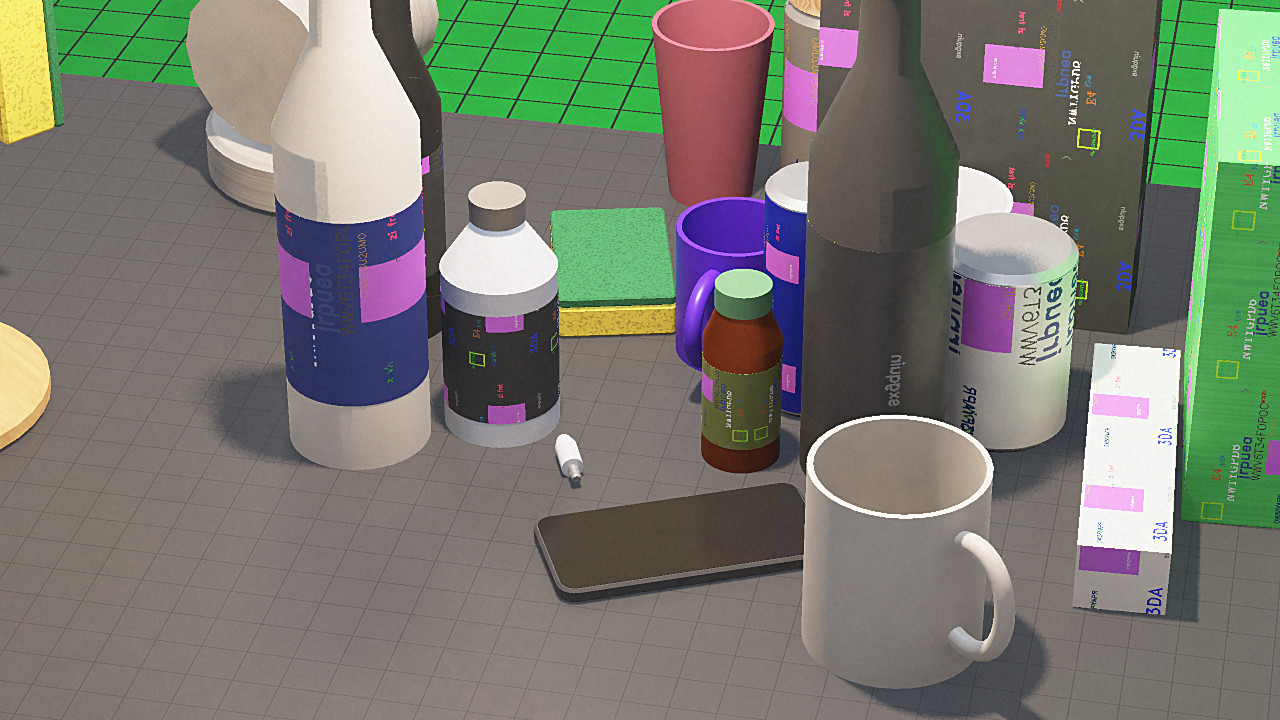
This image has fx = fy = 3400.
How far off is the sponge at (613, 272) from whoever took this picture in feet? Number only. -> 6.3
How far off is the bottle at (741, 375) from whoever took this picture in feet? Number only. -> 5.8
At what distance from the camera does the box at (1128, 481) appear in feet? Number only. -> 5.7
